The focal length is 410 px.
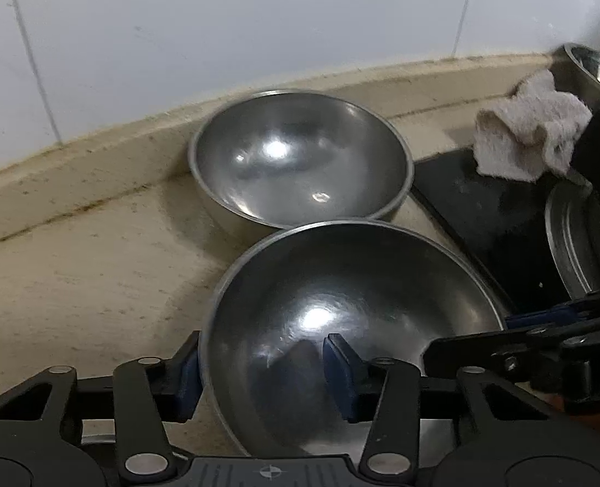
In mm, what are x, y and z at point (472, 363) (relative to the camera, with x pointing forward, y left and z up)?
(117, -55, -37)

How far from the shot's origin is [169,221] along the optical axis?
0.240 meters

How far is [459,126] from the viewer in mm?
331

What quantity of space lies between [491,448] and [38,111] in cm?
25.5

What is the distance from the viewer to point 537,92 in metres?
0.365

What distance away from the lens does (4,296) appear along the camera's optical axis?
196mm

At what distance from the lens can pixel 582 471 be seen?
50 millimetres

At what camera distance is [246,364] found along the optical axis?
0.144 m

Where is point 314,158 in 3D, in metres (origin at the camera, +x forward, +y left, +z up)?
(0.239, -0.009, 0.050)

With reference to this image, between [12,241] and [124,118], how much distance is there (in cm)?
11.1

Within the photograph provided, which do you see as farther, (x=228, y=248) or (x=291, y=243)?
(x=228, y=248)

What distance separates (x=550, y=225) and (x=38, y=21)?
34.1 cm

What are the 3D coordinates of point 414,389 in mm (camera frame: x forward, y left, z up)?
(88, -27, -33)

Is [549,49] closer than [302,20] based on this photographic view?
No

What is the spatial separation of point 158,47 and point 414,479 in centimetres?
23.6

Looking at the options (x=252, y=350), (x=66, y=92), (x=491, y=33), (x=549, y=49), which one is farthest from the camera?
(x=549, y=49)

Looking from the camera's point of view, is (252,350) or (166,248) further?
(166,248)

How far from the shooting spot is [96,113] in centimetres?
21.6

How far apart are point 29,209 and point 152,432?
21.7 cm

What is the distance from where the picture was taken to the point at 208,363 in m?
0.125

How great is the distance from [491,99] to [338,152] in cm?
24.0

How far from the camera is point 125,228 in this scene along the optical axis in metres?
0.234

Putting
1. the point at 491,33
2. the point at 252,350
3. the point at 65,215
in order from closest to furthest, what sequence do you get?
the point at 252,350, the point at 65,215, the point at 491,33
